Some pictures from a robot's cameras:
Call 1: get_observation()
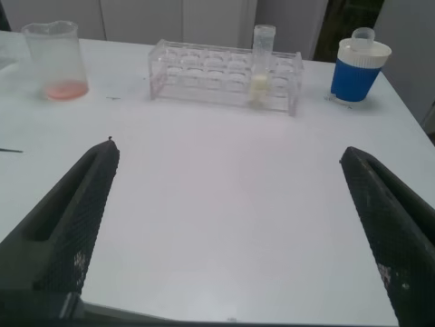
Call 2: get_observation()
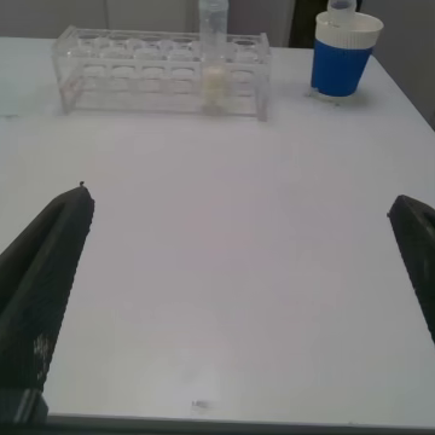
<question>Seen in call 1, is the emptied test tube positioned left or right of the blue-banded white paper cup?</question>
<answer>left</answer>
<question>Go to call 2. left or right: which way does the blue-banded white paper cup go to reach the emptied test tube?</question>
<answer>left</answer>
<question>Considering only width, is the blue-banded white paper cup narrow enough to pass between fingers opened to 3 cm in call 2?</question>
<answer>no</answer>
